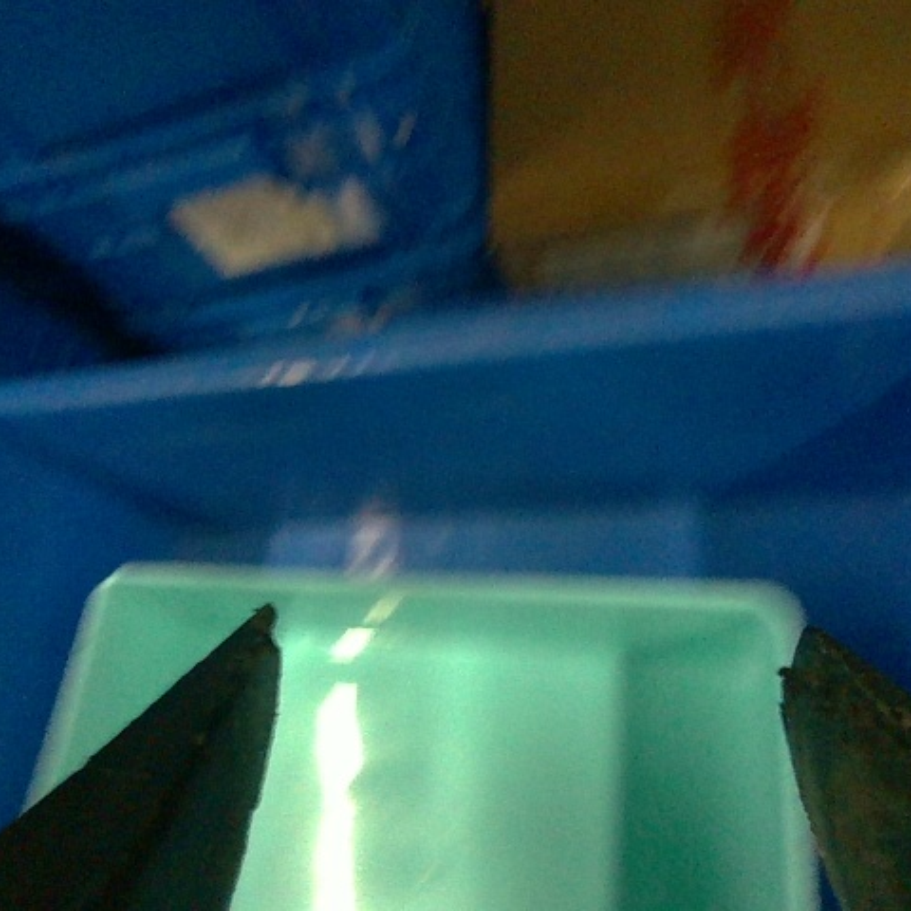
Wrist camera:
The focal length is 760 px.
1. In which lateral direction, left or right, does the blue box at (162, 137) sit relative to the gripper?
left
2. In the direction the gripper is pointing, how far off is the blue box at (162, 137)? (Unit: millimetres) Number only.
405
